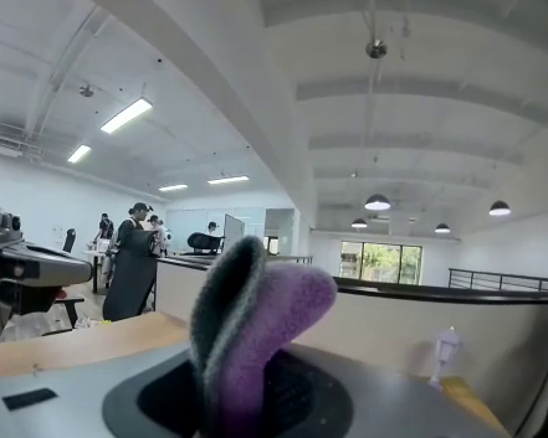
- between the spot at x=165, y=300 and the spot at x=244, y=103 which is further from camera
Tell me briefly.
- The spot at x=244, y=103, I'd say.
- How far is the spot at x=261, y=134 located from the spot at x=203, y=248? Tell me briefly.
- Around 4.0 ft.
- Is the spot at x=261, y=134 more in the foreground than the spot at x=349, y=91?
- yes
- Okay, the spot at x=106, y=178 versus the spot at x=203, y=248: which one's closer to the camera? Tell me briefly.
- the spot at x=203, y=248
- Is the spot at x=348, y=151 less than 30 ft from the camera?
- yes
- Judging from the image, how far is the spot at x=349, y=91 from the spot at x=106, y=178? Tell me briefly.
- About 20.7 ft apart.
